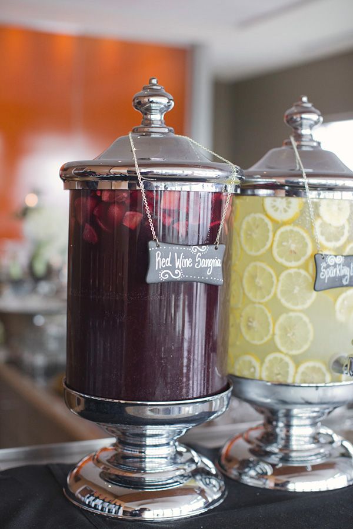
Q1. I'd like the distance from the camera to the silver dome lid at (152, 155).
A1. Close to 1.33 metres.

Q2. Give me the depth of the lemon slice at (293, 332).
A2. I'd say 1.45 metres.

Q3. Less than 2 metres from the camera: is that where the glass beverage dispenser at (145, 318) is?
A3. yes

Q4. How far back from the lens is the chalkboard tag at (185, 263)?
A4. It's roughly 1.31 metres from the lens.

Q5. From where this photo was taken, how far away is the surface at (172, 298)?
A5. 1.32 metres or so.

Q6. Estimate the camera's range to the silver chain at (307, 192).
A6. Somewhere near 1.44 metres.

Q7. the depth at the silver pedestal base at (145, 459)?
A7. 1.39 metres or so.

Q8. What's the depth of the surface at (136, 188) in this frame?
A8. I'd say 1.30 metres.

